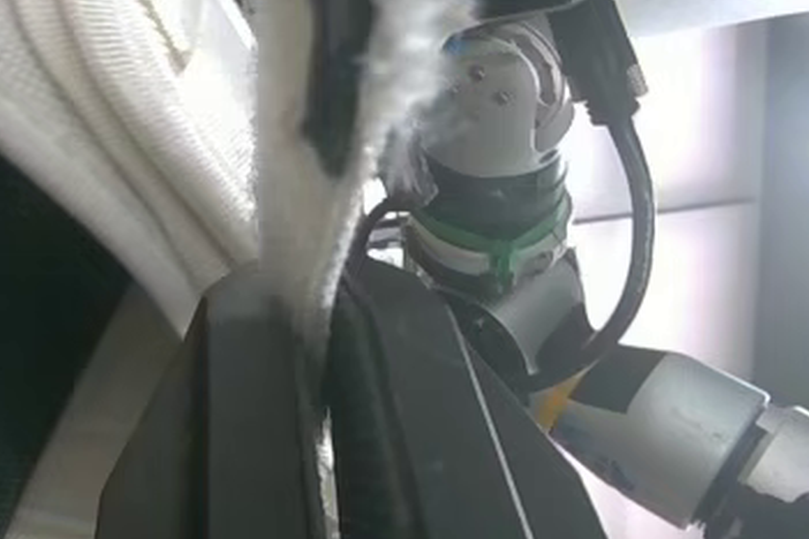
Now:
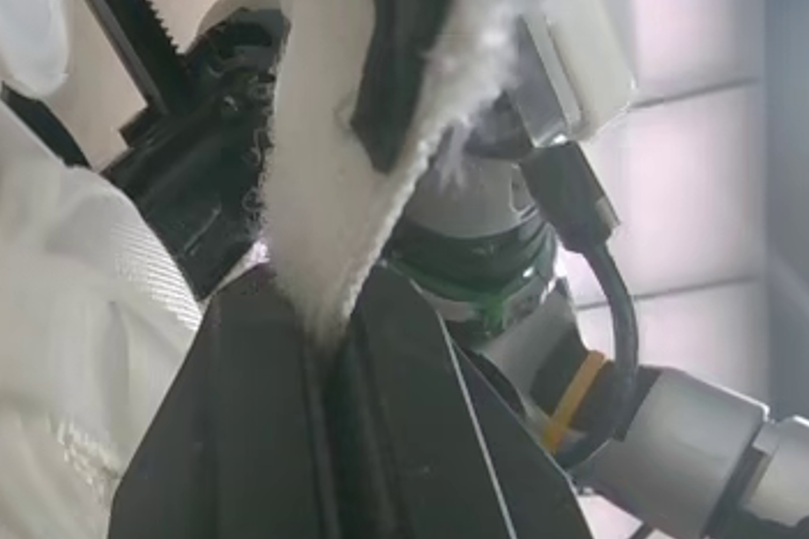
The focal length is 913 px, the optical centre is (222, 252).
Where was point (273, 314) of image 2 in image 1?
on the gripper
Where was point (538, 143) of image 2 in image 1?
out of view
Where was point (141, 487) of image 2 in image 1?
on the gripper
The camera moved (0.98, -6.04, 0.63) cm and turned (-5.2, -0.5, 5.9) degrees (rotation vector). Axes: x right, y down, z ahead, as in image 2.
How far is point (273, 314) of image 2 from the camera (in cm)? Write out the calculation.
In image 1: it moves with the camera, so can't triangulate
Depth by eye ≈ 7.4 cm
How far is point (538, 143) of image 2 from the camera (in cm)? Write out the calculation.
In image 1: out of view, so can't triangulate
Depth by eye ≈ 18.5 cm
